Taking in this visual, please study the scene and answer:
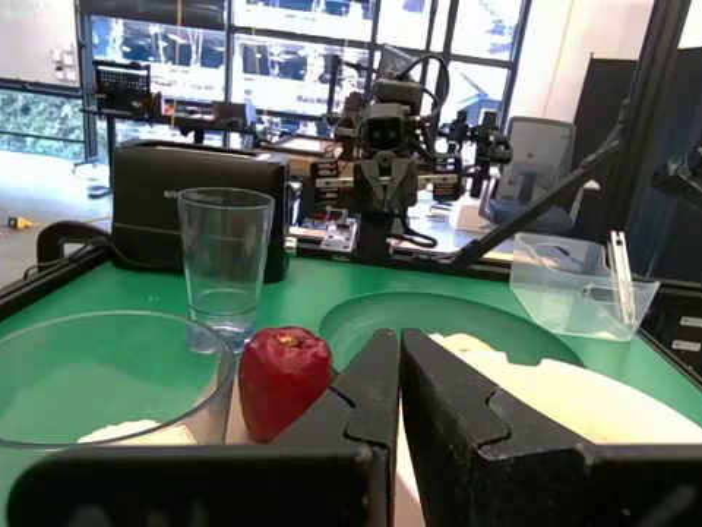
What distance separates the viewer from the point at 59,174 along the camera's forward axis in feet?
15.19

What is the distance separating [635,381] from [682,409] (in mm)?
51

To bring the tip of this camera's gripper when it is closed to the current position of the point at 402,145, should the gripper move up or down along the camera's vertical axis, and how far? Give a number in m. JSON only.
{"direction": "up", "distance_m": 0.163}

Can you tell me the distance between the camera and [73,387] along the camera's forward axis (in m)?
0.18

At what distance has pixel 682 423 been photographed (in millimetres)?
274

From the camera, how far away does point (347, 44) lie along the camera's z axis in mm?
4114

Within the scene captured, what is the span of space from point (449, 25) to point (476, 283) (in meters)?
3.84

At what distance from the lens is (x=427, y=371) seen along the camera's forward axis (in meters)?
0.08

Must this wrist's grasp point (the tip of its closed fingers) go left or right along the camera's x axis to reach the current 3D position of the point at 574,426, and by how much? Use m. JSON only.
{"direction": "right", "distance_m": 0.135}

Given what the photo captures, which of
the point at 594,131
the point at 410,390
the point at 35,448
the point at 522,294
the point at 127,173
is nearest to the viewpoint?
the point at 410,390

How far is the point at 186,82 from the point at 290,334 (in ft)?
14.81

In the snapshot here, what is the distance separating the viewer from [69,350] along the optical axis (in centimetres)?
17.9

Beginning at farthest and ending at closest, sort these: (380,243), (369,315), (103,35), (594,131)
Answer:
(103,35) → (594,131) → (380,243) → (369,315)

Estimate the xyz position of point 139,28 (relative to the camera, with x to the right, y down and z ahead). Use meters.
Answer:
(-1.854, -2.060, 4.159)

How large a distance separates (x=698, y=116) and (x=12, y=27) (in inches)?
216.60

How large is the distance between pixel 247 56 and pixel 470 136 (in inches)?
108.42

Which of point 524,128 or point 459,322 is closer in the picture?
point 459,322

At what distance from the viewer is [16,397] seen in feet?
0.53

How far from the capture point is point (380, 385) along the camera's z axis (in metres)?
0.07

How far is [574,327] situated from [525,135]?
3.23 meters

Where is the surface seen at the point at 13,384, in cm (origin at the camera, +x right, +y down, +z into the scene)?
(-11.5, 4.1, 16.1)

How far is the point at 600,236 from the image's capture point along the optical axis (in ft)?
2.45

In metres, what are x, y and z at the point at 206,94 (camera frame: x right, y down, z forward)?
(-1.303, -1.528, 4.300)

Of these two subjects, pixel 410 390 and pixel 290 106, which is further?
pixel 290 106

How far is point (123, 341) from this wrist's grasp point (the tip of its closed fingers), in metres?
0.13

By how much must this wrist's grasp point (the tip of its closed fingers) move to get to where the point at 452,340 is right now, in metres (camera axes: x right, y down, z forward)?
(0.089, 0.055, 0.356)
